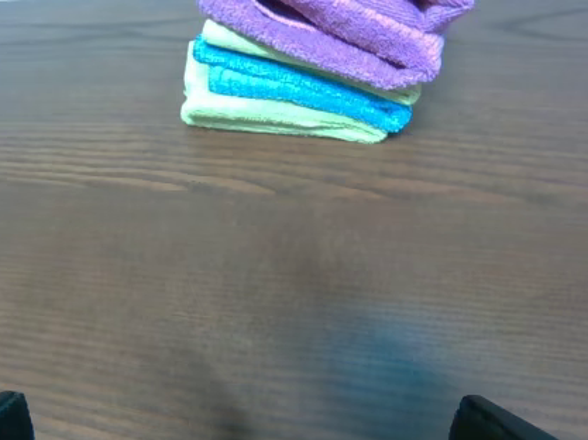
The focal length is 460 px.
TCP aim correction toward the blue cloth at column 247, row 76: Right: 0.3 inches / up: 1.7 inches.
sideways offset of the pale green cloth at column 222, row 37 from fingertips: Left: 0.4 inches.
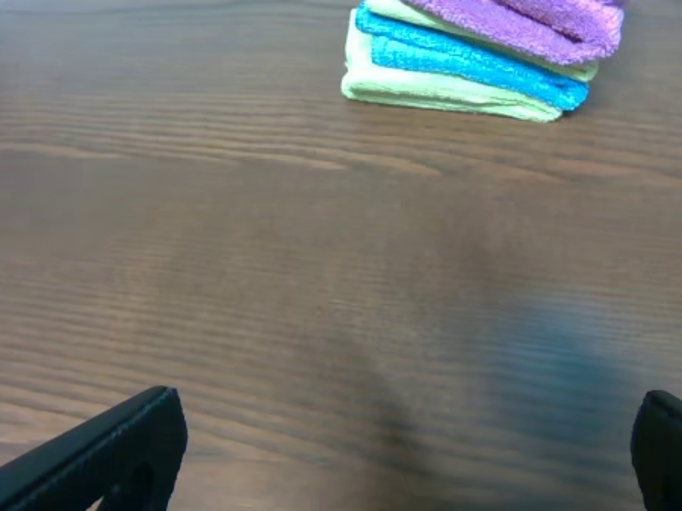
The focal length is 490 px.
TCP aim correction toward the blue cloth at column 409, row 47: Right: 0.1 inches / up: 1.7 inches.
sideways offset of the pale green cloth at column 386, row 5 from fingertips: Left: 0.4 inches.
